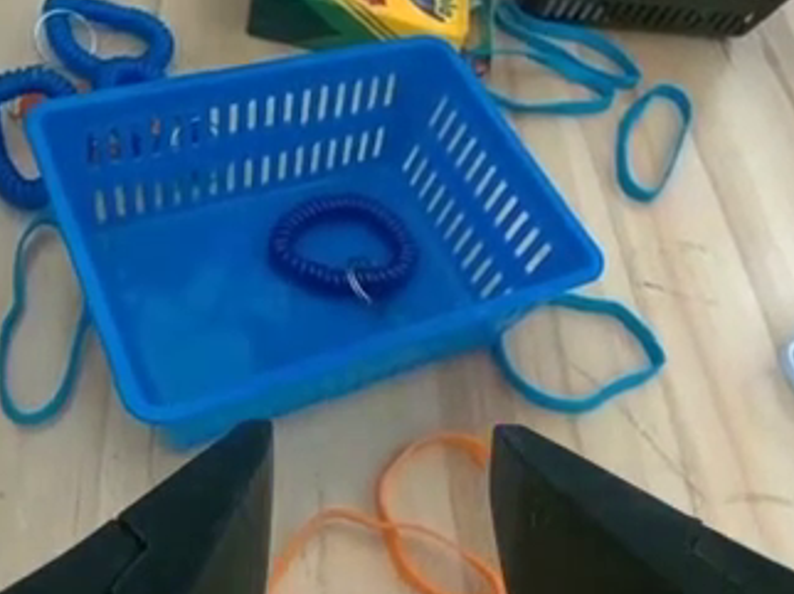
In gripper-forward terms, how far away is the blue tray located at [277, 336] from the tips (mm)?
162
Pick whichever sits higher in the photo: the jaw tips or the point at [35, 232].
The point at [35, 232].
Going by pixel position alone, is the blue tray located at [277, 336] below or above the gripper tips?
Above.
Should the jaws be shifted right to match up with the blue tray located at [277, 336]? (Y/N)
N.
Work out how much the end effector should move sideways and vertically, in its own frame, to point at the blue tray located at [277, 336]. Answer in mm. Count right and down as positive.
(-26, 49)
